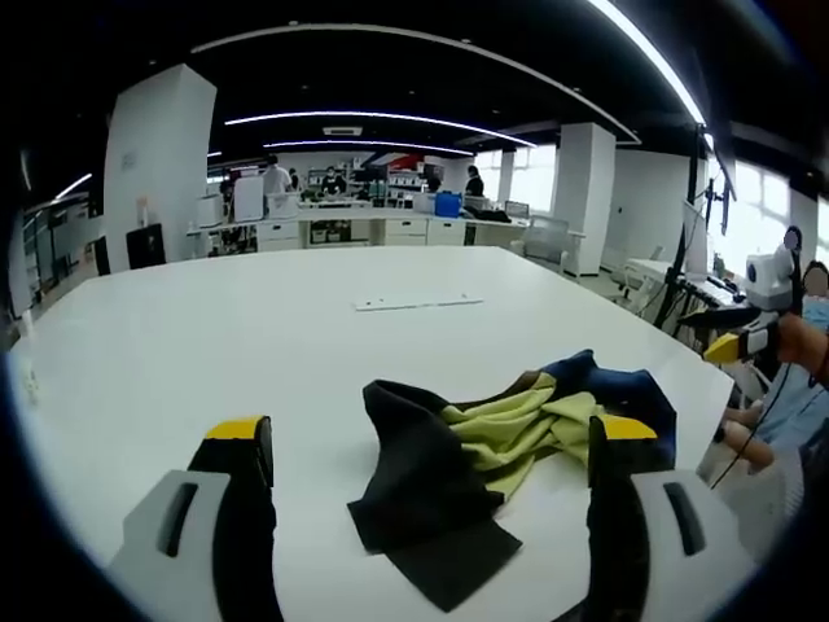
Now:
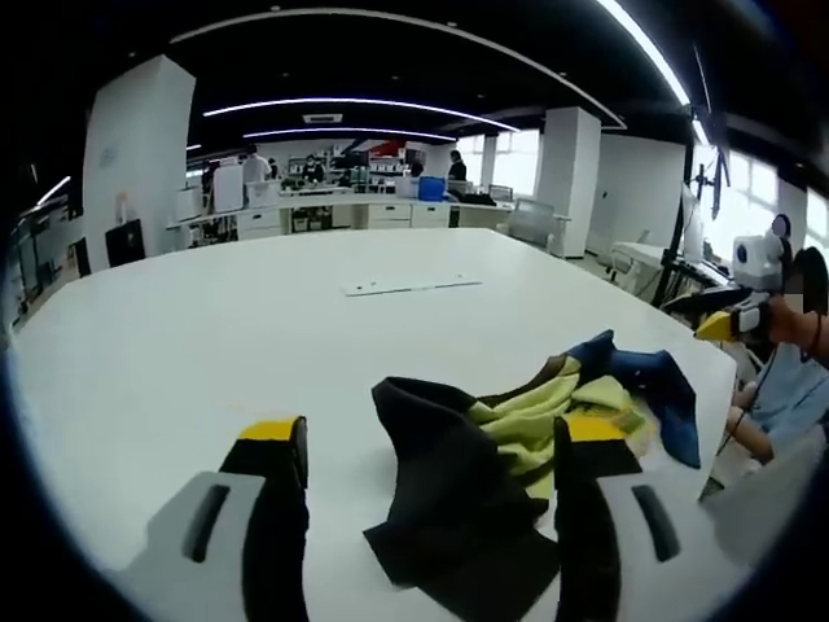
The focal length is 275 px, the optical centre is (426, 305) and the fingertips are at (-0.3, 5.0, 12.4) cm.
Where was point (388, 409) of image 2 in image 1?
[374, 405]
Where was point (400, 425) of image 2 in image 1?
[384, 419]
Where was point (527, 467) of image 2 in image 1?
[490, 464]
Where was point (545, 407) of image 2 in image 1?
[511, 415]
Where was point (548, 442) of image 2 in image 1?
[514, 445]
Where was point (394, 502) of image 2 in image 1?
[371, 483]
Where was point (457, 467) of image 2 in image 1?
[425, 456]
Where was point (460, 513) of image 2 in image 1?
[425, 495]
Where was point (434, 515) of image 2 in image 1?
[402, 493]
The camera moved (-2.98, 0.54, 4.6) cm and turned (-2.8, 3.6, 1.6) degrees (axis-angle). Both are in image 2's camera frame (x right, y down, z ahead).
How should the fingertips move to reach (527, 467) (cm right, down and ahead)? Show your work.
In image 1: (490, 464)
Lens distortion: too large to triangulate
Depth by eye ≈ 18.0 cm
Right of the camera ≈ 8.1 cm
Down from the camera ≈ 12.8 cm
From the fingertips = (right, down, depth) - fingertips = (8.1, 12.8, 18.0) - (-0.3, 5.0, 12.4) = (8.4, 7.8, 5.6) cm
Would the fingertips close on that exact spot? no
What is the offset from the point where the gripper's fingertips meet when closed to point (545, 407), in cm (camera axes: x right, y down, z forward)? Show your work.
In image 1: (511, 415)
Lens distortion: too large to triangulate
Depth by eye ≈ 21.3 cm
Right of the camera ≈ 10.5 cm
Down from the camera ≈ 8.9 cm
From the fingertips = (right, down, depth) - fingertips = (10.5, 8.9, 21.3) - (-0.3, 5.0, 12.4) = (10.8, 3.9, 8.9) cm
Would the fingertips close on that exact spot? no
